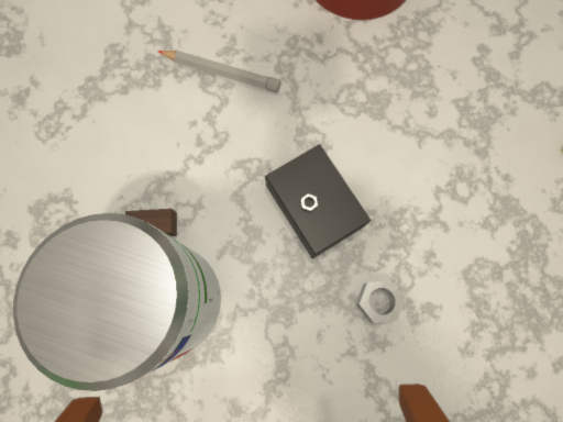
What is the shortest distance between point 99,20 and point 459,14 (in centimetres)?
28.1

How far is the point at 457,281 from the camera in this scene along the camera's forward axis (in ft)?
0.94

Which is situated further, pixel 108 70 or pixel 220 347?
pixel 108 70

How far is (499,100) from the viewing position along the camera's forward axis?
0.32 m

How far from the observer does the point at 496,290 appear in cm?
28.5

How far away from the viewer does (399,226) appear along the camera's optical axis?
0.965 feet

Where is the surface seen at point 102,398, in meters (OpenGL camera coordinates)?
(-0.114, -0.120, -0.270)

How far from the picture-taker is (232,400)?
27.0cm

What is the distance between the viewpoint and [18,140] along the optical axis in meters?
0.31

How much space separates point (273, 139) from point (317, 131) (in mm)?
33

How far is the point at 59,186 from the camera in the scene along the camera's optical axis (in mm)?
300

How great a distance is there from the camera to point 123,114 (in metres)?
0.31

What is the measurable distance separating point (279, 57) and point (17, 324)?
0.25 meters

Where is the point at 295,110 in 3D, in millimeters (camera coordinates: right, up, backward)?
(10, 75, -313)

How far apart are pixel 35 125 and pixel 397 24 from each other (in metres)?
0.28

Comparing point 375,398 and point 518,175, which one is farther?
point 518,175

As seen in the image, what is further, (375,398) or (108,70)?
(108,70)
